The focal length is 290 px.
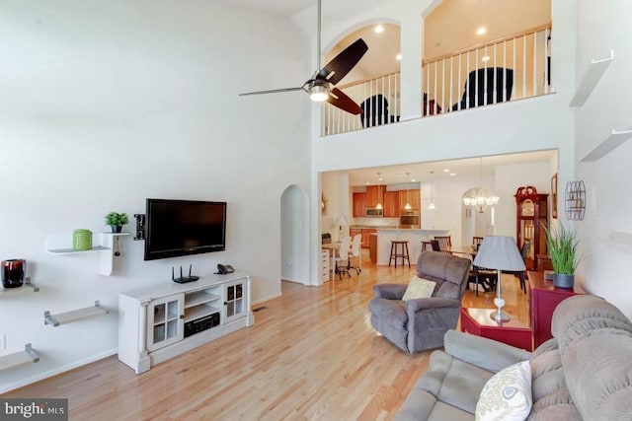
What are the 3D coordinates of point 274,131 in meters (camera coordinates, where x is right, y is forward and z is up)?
(-0.71, 4.89, 1.34)

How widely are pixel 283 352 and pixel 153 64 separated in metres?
3.60

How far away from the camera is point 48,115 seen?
2.64m

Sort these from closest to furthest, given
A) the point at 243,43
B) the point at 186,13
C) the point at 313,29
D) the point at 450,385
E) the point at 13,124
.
1. the point at 450,385
2. the point at 13,124
3. the point at 186,13
4. the point at 243,43
5. the point at 313,29

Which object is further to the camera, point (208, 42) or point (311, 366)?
point (208, 42)

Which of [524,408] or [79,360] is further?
[79,360]

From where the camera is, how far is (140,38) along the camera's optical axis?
128 inches

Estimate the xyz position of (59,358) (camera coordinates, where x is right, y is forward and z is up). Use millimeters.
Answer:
(-2397, 2703, -1386)

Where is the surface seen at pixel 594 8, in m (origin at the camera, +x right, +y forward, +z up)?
(2.21, 2.29, 1.60)

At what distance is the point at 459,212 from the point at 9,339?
938 centimetres

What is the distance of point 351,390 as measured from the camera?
8.10 ft

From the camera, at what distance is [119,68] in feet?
10.1

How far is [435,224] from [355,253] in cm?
371

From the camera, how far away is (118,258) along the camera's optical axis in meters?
3.09

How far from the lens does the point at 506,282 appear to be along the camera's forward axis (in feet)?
19.8

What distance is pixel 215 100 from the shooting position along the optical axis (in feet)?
13.1

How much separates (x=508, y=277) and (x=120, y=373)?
713 centimetres

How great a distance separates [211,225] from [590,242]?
13.2 ft

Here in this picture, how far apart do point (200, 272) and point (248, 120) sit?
7.68ft

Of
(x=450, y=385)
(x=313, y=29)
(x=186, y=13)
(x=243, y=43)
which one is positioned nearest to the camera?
(x=450, y=385)

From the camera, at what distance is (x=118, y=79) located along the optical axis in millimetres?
3072

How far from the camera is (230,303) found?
145 inches
